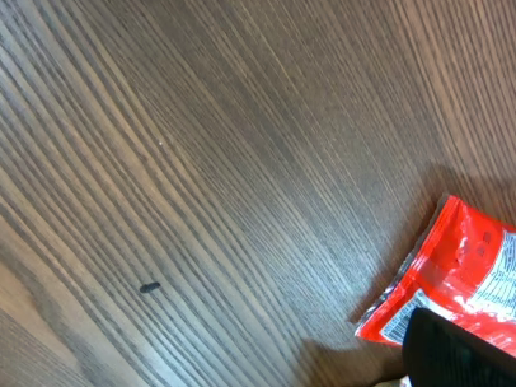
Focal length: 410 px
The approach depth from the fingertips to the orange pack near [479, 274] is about 5 in.
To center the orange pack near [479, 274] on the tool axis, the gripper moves 6 in right and 3 in down.
